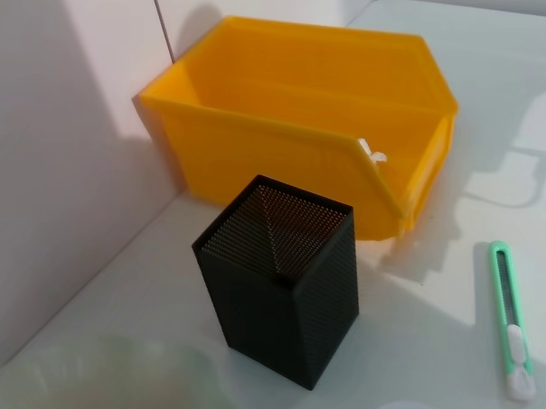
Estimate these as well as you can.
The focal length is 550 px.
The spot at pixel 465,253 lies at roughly 436 mm from the camera.
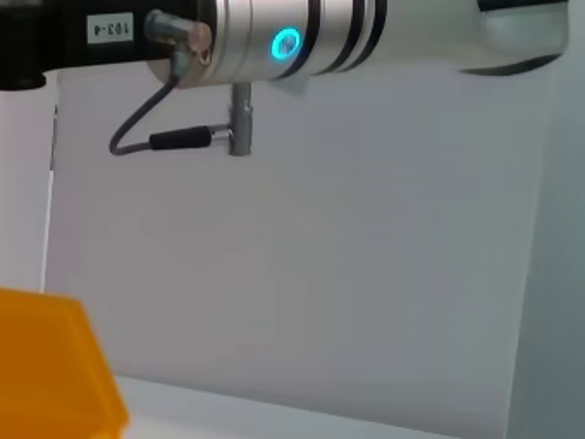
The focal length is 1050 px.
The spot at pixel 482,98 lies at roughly 836 mm from the camera.
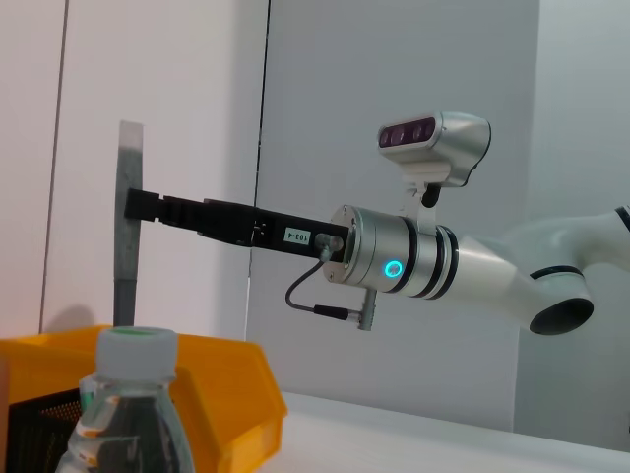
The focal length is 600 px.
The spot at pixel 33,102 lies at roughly 545 mm from the camera.
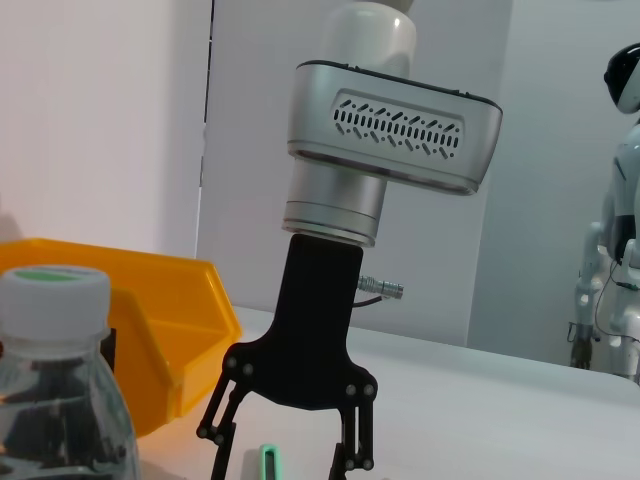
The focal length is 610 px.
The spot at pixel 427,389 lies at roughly 639 mm from the camera.
